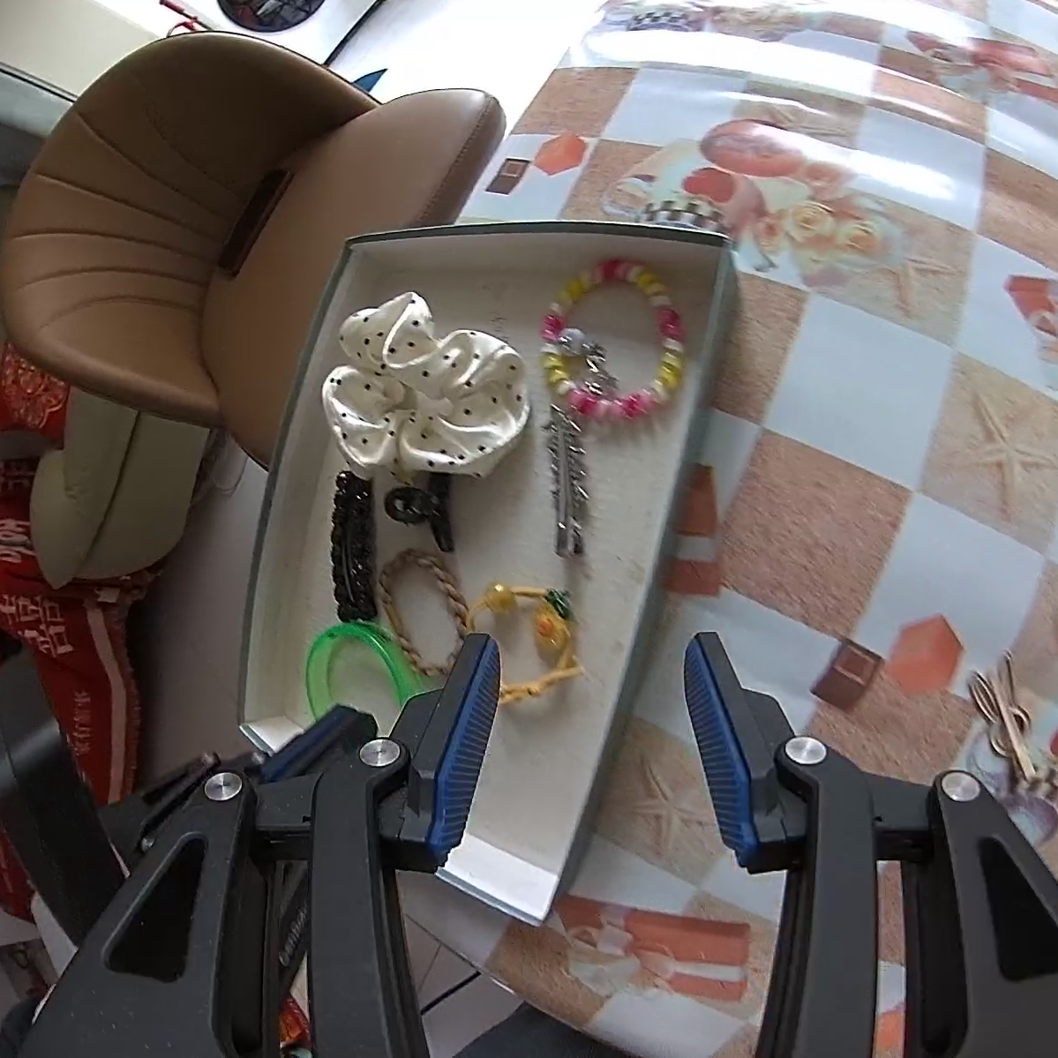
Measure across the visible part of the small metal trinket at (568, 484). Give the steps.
Physical span ≈ 5.8 cm
Edges: (563, 409), (573, 554)
Apparent span = √((573 - 563)² + (554 - 409)²) = 145 px
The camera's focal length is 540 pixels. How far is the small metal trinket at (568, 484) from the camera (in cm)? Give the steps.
Depth = focal length · physical span / apparent span = 540 · 5.8 / 145 = 21.6 cm
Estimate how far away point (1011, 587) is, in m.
0.158
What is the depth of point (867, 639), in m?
0.178
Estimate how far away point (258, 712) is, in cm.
25.8
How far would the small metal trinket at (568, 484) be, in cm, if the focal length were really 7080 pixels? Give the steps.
Depth = focal length · physical span / apparent span = 7080 · 5.8 / 145 = 283.2 cm
